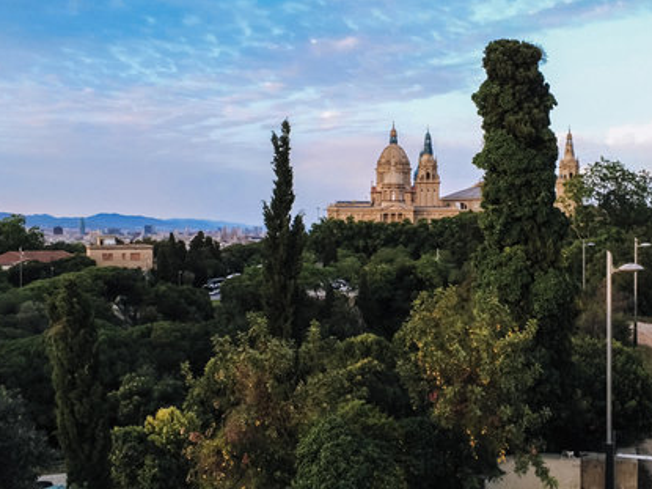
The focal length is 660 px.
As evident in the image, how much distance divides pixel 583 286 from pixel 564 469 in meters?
17.4

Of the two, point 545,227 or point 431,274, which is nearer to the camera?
point 545,227

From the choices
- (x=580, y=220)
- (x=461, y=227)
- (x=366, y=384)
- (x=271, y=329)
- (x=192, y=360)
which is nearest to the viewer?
(x=366, y=384)

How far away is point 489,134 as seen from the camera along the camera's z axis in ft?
48.0

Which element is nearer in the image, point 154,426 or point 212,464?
point 212,464

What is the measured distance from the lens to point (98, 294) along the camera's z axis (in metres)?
33.6

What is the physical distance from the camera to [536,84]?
14541 mm

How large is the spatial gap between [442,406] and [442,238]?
4400 cm

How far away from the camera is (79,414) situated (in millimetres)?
14393

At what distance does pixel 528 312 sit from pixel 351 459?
6528 millimetres

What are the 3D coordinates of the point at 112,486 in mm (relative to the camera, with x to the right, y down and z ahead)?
(-4464, 5088, 14518)

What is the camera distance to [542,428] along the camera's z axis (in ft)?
43.1

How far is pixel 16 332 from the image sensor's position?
88.8ft

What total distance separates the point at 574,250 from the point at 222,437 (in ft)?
81.1

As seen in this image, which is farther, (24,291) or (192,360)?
(24,291)

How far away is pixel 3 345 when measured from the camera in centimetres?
2441

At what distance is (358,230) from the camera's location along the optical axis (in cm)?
5845

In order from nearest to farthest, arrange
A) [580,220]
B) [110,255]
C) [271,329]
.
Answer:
[271,329], [580,220], [110,255]

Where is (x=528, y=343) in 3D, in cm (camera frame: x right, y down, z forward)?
(354, 173, 1135)

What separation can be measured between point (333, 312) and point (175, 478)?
1583 centimetres

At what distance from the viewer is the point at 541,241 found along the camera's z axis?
13.9 meters

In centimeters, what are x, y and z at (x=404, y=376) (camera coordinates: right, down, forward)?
(140, 234, 1172)

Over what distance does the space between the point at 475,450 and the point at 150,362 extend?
15.4 metres
